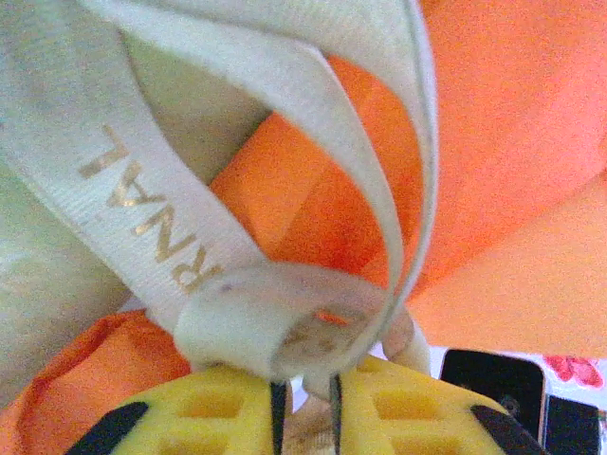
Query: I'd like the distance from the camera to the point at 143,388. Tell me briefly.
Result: Around 84 millimetres.
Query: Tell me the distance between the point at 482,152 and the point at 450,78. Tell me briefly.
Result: roughly 18 millimetres
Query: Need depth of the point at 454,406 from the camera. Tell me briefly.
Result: I'd estimate 64 millimetres.
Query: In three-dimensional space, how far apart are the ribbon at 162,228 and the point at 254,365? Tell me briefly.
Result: Roughly 33 millimetres.
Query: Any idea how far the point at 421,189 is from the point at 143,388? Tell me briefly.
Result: roughly 76 millimetres
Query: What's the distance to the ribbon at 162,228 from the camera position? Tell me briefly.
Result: About 75 millimetres.
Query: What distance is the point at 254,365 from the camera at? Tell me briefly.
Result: The camera is 70 millimetres from the point at 254,365.
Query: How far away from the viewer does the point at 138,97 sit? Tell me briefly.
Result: Looks like 69 millimetres.
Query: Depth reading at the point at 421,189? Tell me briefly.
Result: Roughly 78 millimetres from the viewpoint.
